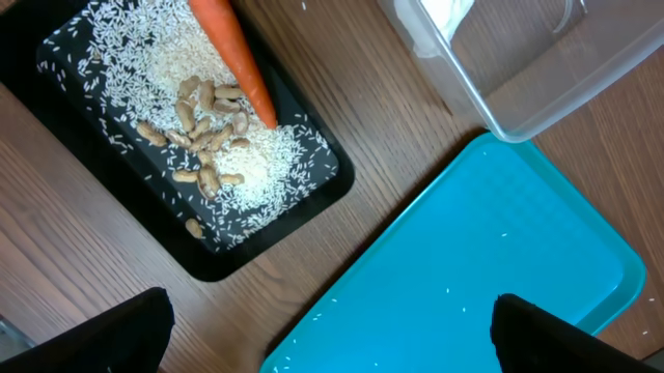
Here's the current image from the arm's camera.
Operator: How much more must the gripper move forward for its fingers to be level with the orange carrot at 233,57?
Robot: 0.23 m
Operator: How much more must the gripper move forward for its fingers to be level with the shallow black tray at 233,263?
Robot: 0.21 m
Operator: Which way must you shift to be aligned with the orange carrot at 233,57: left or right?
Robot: left
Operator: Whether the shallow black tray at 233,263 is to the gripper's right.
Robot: no
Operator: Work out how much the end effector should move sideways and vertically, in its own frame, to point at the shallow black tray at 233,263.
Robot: 0.10 m left and 0.15 m down
